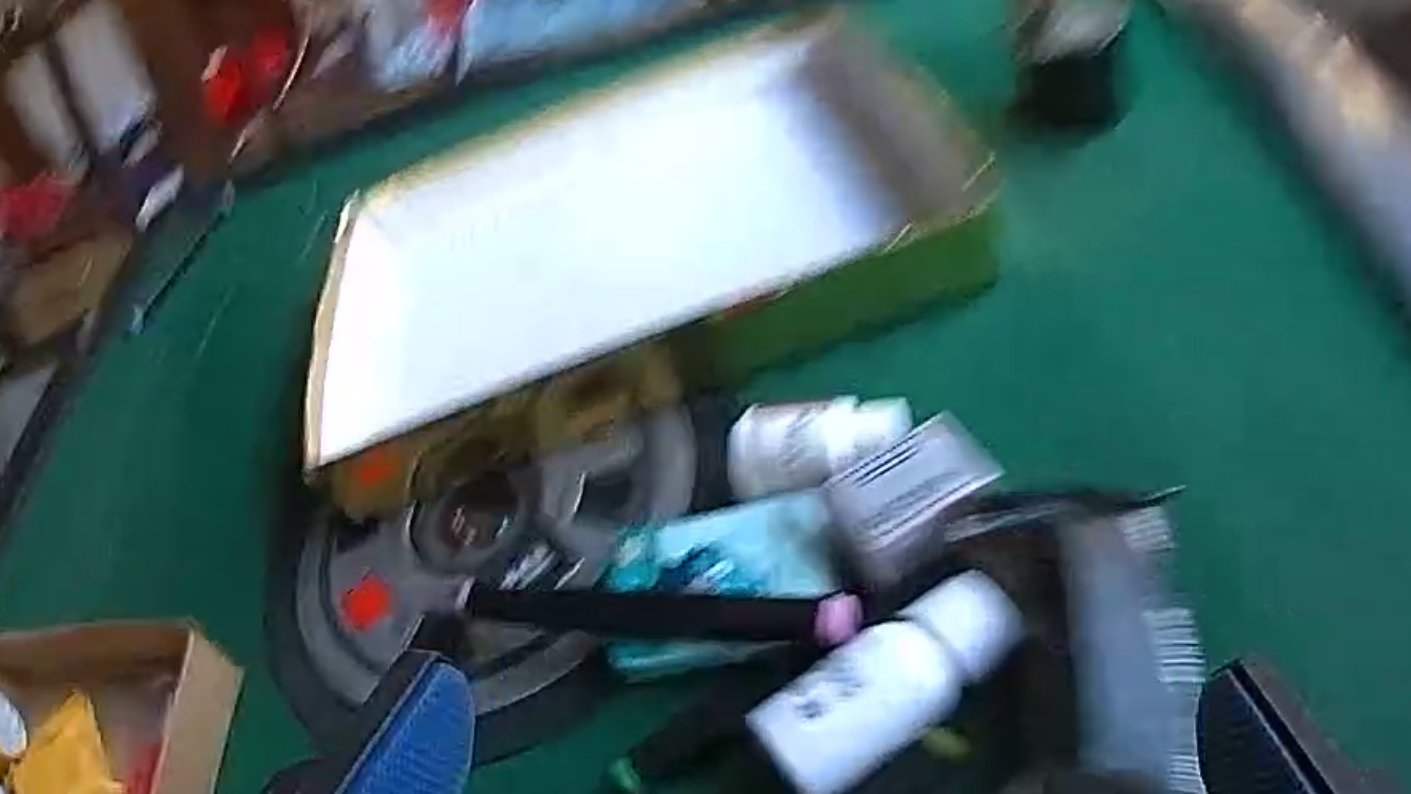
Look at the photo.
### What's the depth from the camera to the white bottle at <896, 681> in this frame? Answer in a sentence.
From the lens, the white bottle at <896, 681> is about 267 mm away.

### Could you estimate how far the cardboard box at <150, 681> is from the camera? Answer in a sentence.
The estimated depth of the cardboard box at <150, 681> from the camera is 348 mm.

